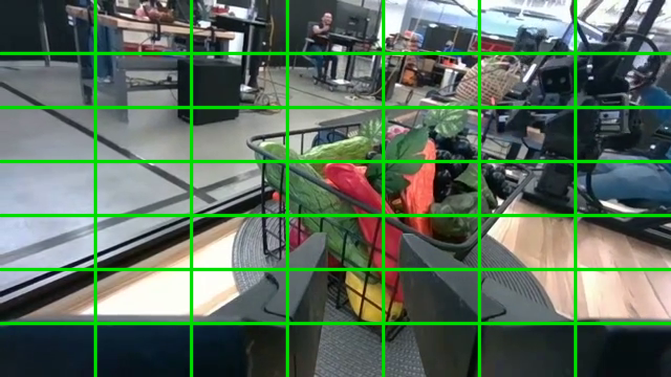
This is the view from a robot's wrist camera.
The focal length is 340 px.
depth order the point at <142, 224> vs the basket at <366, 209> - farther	point at <142, 224>
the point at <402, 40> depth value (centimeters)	512.7
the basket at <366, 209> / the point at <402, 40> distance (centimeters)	549.6
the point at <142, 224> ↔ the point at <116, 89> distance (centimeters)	203.3
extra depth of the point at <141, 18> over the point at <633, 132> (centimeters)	256.0
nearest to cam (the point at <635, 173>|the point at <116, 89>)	point at <635, 173>
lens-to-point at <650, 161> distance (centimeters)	57.9
